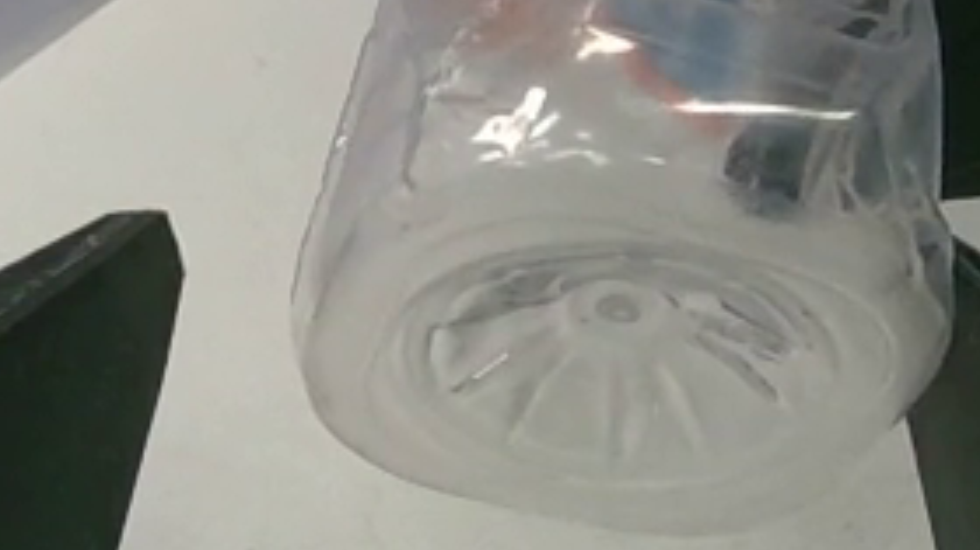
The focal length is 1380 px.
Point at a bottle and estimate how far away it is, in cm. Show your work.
Position in the image: (624, 282)
Edges: (331, 163), (935, 126)
Apparent size = √((935 − 331)² + (163 − 126)²) = 605 px
Actual size ≈ 5.6 cm
Depth = focal length × actual size ÷ apparent size = 1380 × 5.6 ÷ 605 = 12.8 cm
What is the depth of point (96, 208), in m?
0.597
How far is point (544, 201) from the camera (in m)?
0.114
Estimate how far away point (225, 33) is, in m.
0.647
